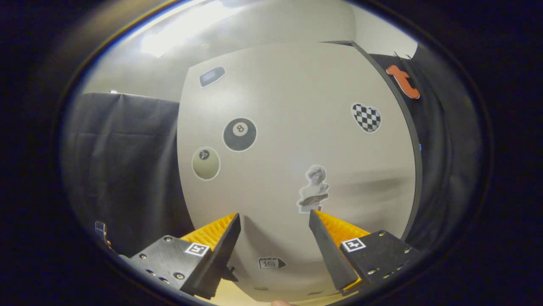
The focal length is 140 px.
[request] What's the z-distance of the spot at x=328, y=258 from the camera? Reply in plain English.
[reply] Depth: 2.7 in.
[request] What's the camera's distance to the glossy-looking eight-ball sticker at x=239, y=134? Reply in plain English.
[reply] Close to 6.2 in.
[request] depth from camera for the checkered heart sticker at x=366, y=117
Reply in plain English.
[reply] Its depth is about 5.6 in.
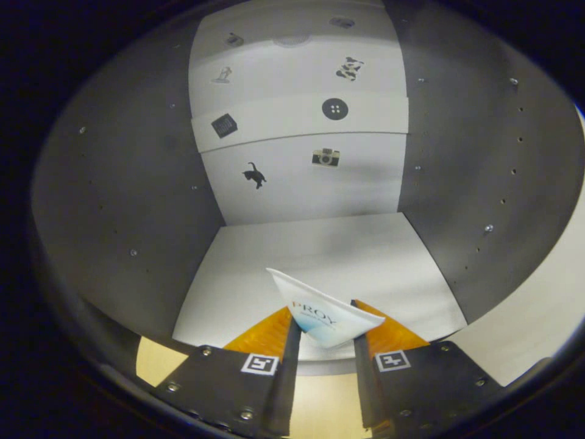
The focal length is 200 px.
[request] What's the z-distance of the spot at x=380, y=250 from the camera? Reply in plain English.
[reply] Depth: 10.0 in.
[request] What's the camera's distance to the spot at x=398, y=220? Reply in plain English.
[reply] Close to 12.1 in.
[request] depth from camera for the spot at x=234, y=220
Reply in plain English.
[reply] Its depth is about 15.2 in.
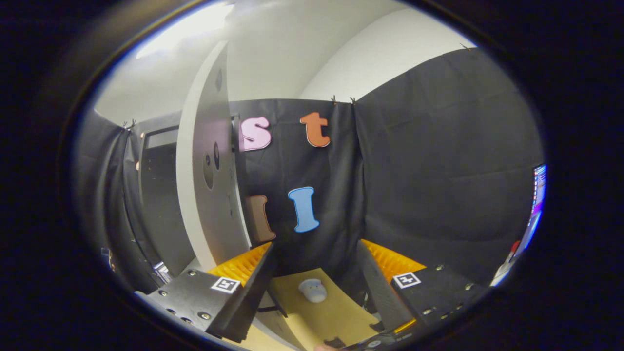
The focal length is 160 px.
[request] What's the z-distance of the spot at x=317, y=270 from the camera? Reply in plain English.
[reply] Depth: 36.9 in.
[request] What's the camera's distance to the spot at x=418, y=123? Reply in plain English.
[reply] Close to 26.6 in.
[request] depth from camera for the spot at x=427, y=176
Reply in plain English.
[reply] Its depth is about 26.7 in.
